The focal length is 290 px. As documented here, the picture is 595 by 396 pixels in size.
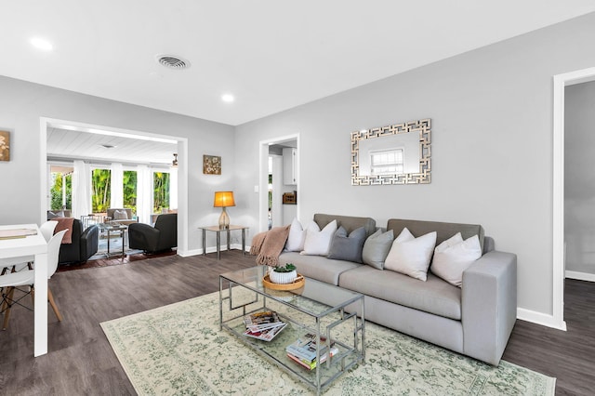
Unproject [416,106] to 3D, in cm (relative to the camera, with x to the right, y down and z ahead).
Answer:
(132, -102, 320)

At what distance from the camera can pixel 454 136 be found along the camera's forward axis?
292 cm

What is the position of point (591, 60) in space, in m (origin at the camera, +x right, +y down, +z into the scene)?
(2.33, -1.08, 2.26)

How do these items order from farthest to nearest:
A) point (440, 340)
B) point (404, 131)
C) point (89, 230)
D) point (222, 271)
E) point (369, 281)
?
point (89, 230)
point (222, 271)
point (404, 131)
point (369, 281)
point (440, 340)

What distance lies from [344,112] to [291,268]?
2.49 meters

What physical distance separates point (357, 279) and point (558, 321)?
167cm

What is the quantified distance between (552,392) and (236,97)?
4.31 m

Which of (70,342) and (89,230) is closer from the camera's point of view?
(70,342)

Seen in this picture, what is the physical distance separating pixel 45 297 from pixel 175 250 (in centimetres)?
378

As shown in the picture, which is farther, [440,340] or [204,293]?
[204,293]

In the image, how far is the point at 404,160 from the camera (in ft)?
10.7

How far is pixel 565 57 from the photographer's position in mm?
2367

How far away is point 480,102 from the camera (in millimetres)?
2764

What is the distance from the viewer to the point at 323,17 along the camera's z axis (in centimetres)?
233

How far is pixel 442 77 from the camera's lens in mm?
3010

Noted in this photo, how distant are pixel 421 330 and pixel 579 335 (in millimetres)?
1313

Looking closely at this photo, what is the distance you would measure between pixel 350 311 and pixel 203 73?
10.0 ft

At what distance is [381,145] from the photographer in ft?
11.4

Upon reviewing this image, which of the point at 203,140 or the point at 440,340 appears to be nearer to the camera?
the point at 440,340

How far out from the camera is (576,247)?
12.3 ft

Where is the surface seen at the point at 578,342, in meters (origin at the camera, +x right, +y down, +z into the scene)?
(2.13, 1.10, 2.17)

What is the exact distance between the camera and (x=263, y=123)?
5191 mm

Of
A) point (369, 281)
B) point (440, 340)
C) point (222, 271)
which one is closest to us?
point (440, 340)
